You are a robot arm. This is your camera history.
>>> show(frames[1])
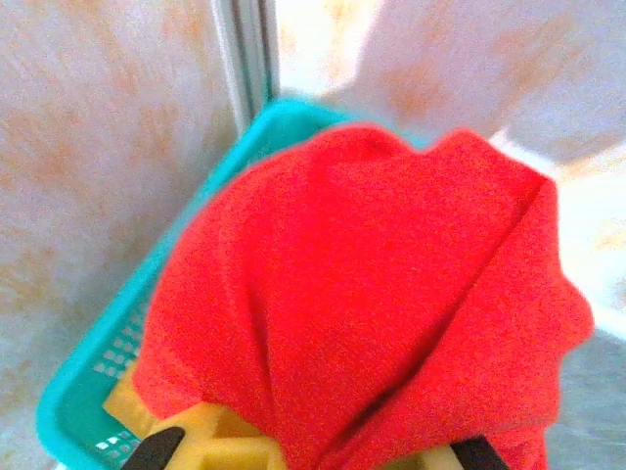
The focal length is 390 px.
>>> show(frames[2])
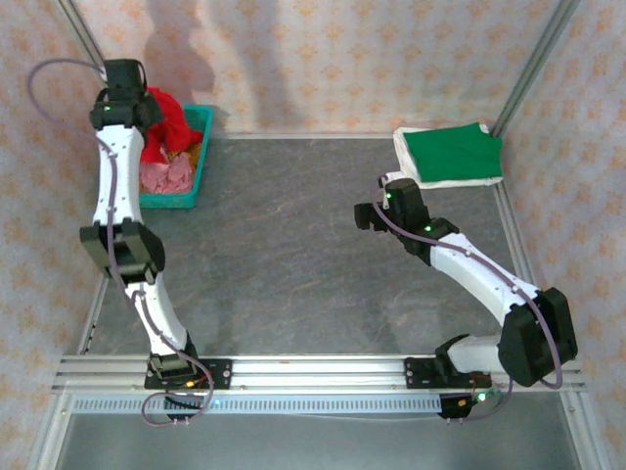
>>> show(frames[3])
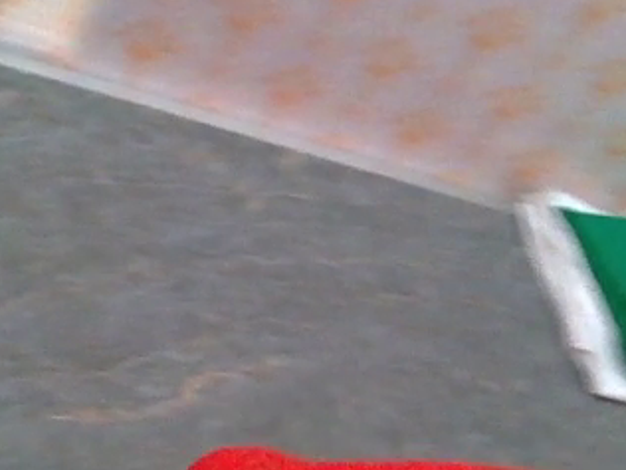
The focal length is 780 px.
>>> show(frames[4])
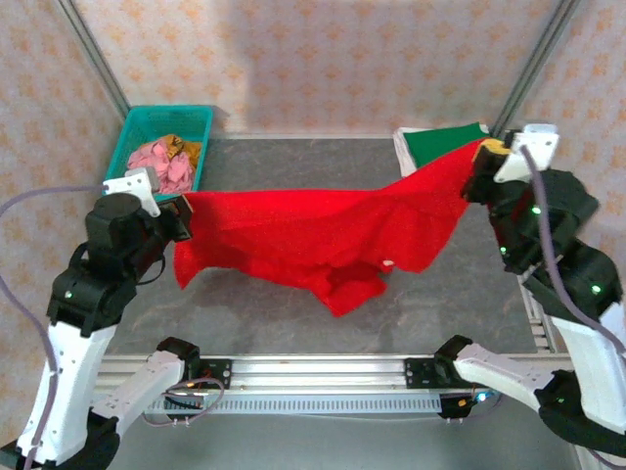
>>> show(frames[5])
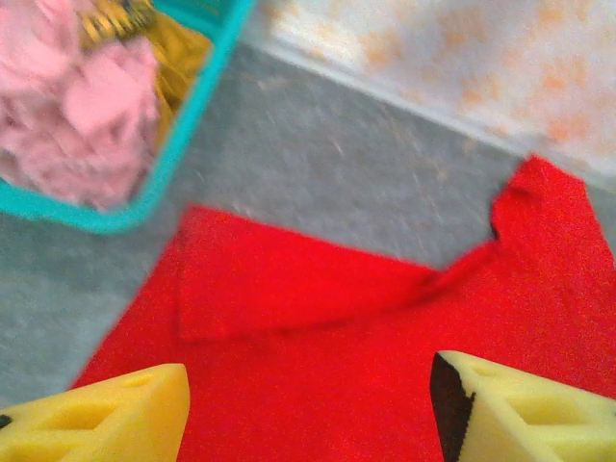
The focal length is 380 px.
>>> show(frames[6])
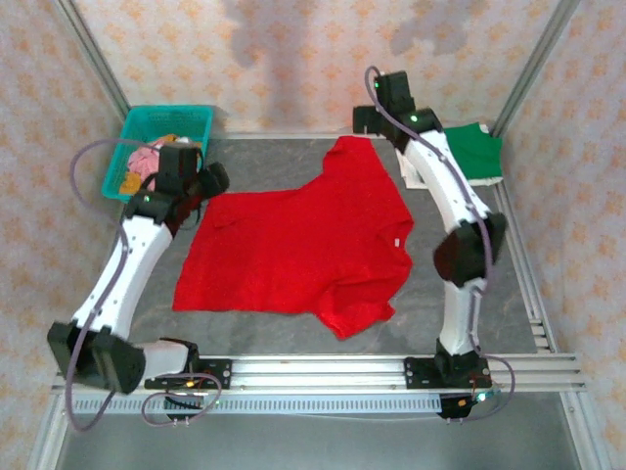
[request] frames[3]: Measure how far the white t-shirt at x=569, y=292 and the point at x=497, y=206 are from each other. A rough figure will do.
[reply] 12 cm.
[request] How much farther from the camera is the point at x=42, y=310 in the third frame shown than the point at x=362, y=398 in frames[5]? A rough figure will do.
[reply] 18 cm.
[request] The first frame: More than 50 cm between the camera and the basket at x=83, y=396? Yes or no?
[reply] No.
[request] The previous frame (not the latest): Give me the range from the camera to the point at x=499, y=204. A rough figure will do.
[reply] 47 cm.
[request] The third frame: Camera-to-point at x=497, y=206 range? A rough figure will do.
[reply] 85 cm.
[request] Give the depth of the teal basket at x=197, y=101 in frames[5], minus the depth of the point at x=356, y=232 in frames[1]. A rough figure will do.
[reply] 19 cm.
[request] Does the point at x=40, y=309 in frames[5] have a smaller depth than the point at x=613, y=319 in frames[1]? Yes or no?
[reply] Yes.
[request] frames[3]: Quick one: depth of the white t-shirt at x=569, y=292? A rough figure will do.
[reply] 79 cm.
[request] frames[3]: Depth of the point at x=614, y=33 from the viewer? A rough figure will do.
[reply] 74 cm.
